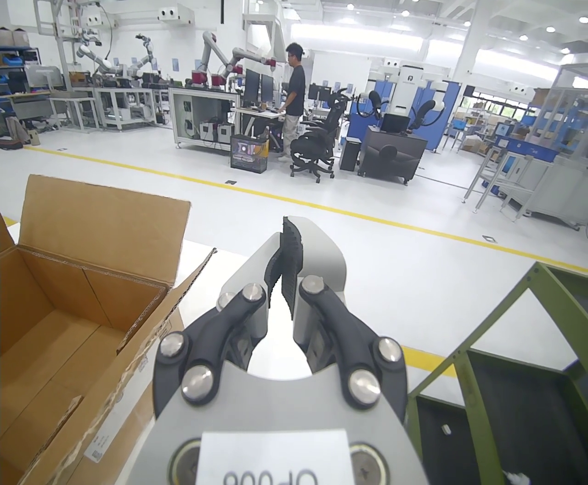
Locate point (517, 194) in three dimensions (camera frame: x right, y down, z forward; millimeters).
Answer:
(3367, -570, 2937)

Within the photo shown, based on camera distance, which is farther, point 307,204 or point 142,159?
point 142,159

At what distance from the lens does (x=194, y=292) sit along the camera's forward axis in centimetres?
50.0

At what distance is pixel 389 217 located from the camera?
233.3cm

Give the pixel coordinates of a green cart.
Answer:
(506,367)

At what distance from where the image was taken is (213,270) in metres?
0.563

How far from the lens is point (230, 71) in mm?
3216

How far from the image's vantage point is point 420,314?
4.184 feet

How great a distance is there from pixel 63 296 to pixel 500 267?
8.683 feet

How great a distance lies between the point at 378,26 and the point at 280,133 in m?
4.746

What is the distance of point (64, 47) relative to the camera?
3892 mm

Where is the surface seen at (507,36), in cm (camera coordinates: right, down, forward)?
(517.9, -458.7, 435.8)

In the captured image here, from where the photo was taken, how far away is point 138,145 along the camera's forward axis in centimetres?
341.5

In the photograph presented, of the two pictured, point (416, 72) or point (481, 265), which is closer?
point (481, 265)

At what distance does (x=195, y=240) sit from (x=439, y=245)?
6.928 ft

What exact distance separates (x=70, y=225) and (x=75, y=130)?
5419 mm

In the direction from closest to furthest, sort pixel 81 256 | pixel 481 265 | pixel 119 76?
pixel 81 256
pixel 481 265
pixel 119 76

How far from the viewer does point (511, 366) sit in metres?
0.560

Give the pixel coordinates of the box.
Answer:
(68, 293)
